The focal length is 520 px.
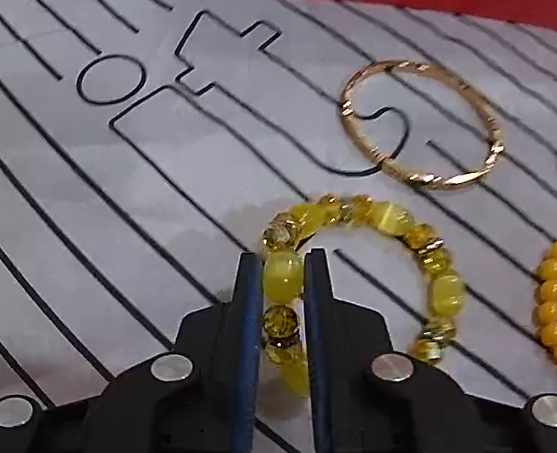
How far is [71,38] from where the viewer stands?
0.186 metres

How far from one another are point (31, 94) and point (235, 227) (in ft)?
0.298

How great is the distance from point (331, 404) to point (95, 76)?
0.497 feet

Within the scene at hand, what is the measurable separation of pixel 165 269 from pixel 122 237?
0.017 metres

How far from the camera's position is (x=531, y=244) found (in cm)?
16.9

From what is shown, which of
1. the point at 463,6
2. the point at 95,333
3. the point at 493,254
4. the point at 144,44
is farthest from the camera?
the point at 463,6

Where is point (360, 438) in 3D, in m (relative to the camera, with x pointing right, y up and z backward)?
(0.011, -0.030, -0.069)

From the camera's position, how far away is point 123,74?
18.1cm

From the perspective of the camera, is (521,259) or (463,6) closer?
(521,259)

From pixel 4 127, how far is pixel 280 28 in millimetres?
114

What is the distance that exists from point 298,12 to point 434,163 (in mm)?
86

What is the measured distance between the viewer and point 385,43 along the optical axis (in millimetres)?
201

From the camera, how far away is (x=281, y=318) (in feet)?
0.454

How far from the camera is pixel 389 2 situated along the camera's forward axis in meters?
0.210

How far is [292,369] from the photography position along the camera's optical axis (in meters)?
0.141

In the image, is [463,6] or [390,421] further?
[463,6]

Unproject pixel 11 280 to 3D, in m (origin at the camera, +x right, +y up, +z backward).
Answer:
(-0.080, -0.019, -0.144)

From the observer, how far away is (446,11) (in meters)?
0.213

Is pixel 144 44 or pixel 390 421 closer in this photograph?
pixel 390 421

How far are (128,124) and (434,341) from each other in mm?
121

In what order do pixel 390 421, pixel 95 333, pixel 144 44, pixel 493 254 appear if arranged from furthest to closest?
pixel 144 44, pixel 493 254, pixel 95 333, pixel 390 421

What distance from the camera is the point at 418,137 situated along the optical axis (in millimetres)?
183

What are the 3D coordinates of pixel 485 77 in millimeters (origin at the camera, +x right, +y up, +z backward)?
(87, 60, -199)
